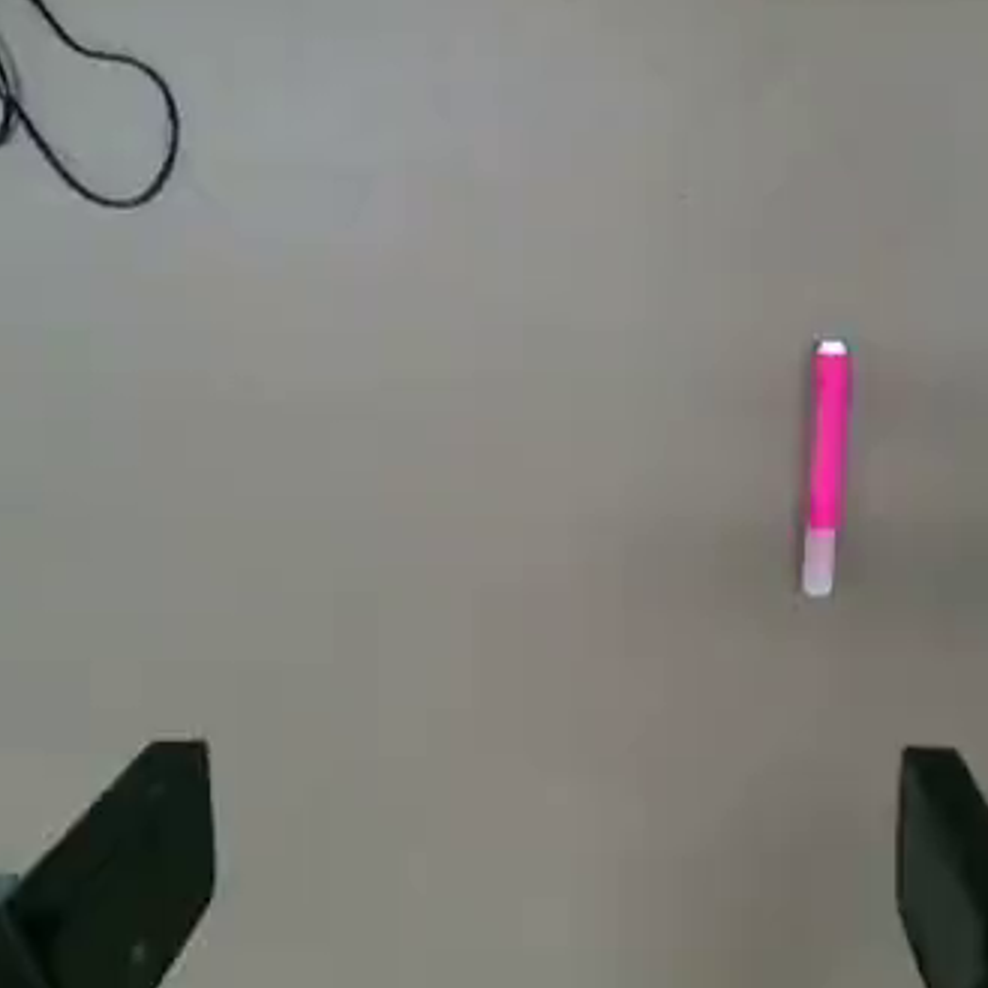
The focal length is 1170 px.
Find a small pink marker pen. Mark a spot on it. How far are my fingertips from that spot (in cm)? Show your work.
Where the fingertips would meet: at (562, 764), depth ≈ 15.6 cm
Small pink marker pen: at (830, 361), depth ≈ 59.1 cm
Forward = object depth − fingertip depth = 59.1 − 15.6 = 43.5 cm
Right of the fingertips ≈ 11.3 cm
Down from the fingertips ≈ -6.3 cm
Distance = √(forward² + right² + down²) = √(43.5² + 11.3² + (-6.3)²) = 45.4 cm
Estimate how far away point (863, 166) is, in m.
0.593
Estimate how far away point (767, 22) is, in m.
0.586
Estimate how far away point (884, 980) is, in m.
0.645
